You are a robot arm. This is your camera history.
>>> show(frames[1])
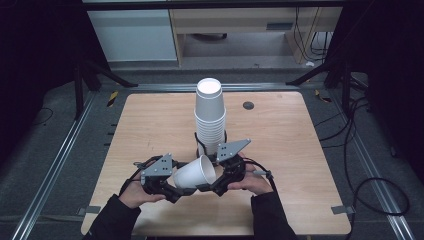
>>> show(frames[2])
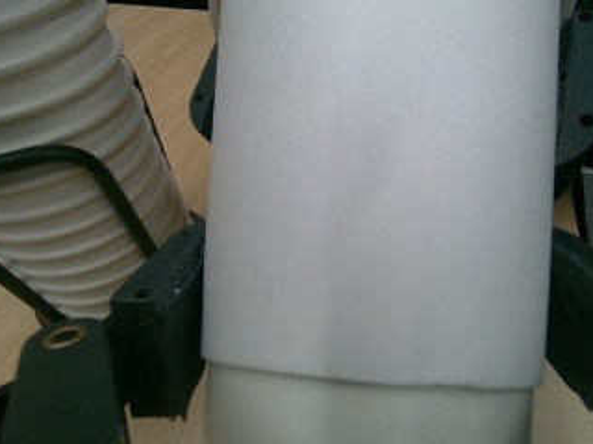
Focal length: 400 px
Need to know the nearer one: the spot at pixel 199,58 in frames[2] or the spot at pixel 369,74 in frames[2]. The spot at pixel 369,74 in frames[2].
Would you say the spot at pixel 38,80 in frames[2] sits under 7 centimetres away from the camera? No.
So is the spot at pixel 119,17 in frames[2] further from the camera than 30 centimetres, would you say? Yes.
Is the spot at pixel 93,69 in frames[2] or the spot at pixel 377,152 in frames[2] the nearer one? The spot at pixel 377,152 in frames[2].
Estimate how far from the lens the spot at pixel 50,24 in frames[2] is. Approximately 13.1 centimetres.
